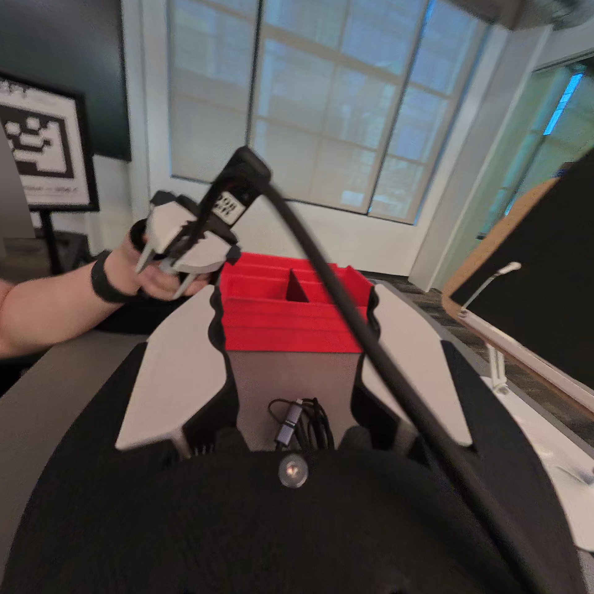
The spot at pixel (x=77, y=228) is at a depth of 2.28 m.
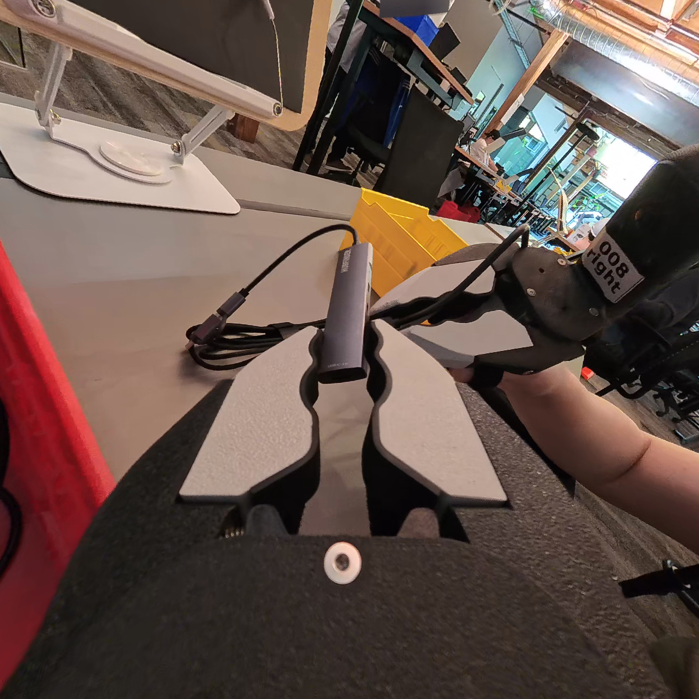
The spot at pixel (x=588, y=326) is at a depth of 0.19 m.
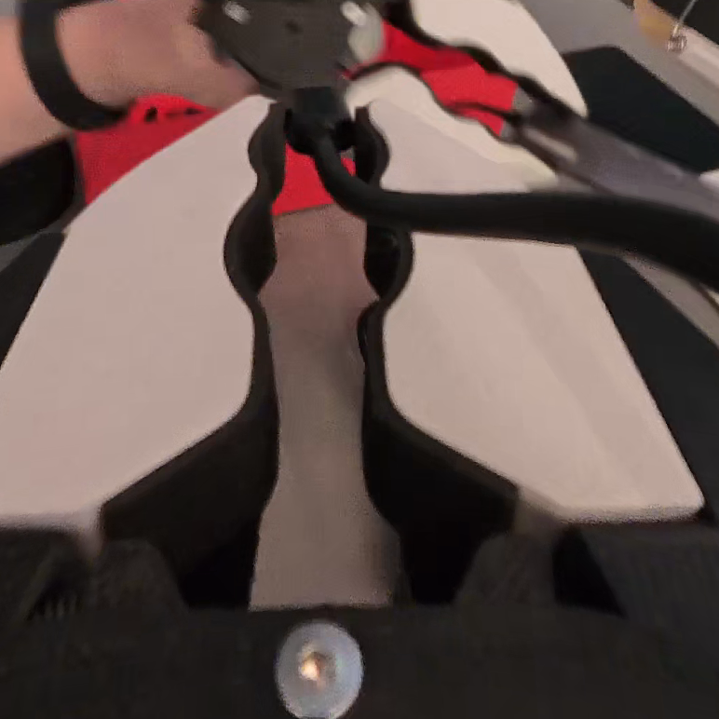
The spot at pixel (x=519, y=219) is at a depth of 0.07 m.
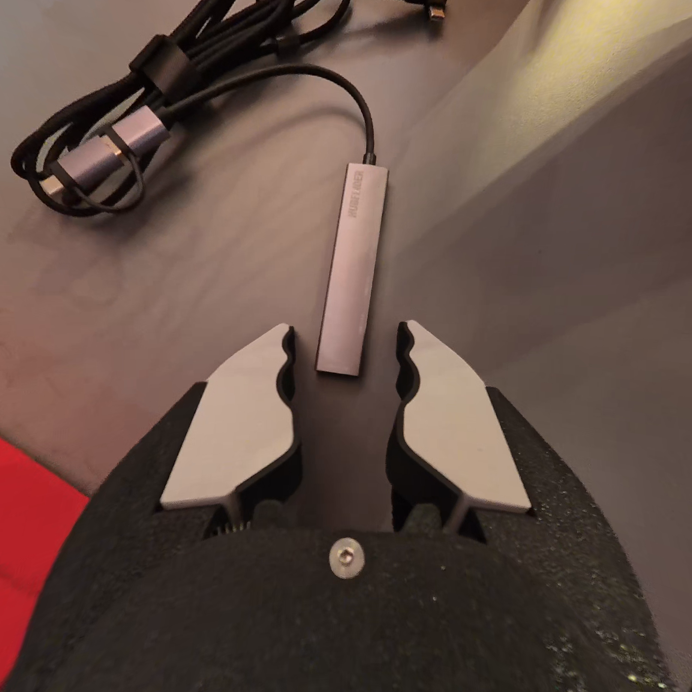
The spot at pixel (x=414, y=89) is at a depth of 0.17 m.
